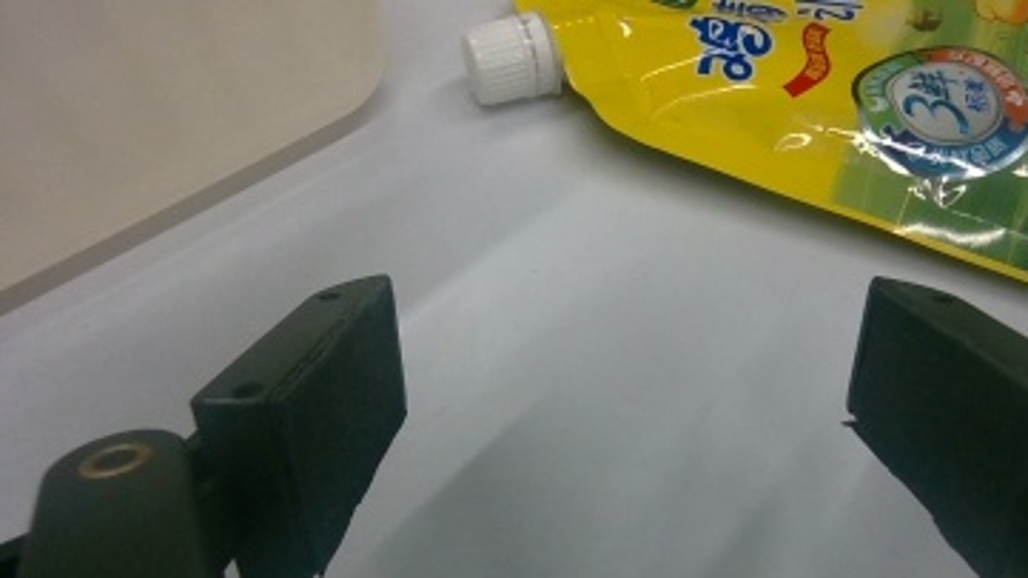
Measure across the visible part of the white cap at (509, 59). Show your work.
Physical size ≈ 2.3 cm
Opposite edges: (469, 67), (555, 50)
Size in pixels = √((555 - 469)² + (67 - 50)²) = 88 px
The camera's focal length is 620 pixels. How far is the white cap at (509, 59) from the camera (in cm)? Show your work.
Depth = focal length · physical size / size in pixels = 620 · 2.3 / 88 = 16.2 cm
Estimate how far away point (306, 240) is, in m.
0.142
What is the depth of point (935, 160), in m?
0.144
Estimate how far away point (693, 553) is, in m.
0.108
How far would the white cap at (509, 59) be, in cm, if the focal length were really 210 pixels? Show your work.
Depth = focal length · physical size / size in pixels = 210 · 2.3 / 88 = 5.5 cm
